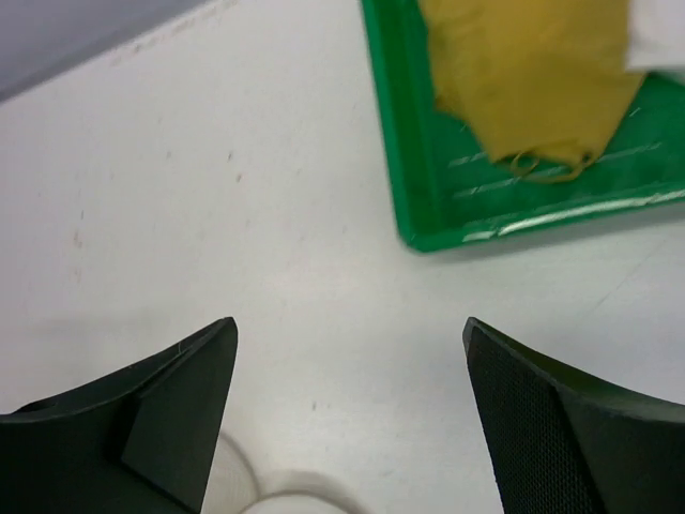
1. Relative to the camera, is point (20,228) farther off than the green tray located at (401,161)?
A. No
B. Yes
B
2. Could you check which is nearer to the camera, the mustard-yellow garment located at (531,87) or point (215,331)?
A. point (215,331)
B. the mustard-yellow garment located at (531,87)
A
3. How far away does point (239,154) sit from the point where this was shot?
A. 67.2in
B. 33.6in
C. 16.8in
C
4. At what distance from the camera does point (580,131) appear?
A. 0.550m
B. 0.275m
B
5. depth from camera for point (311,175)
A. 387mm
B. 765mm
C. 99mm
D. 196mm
A
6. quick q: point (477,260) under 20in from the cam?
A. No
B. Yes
B
